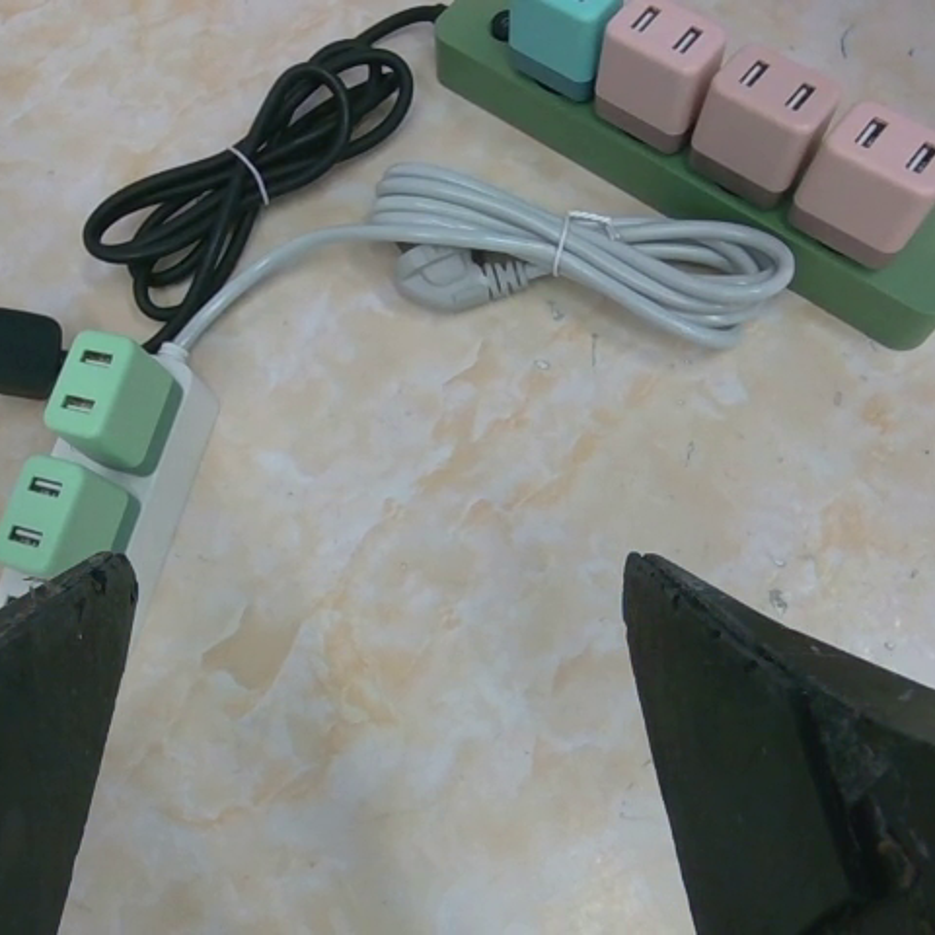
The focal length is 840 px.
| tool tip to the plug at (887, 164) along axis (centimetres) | 17.0 |
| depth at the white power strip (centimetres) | 33.6 |
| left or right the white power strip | left |
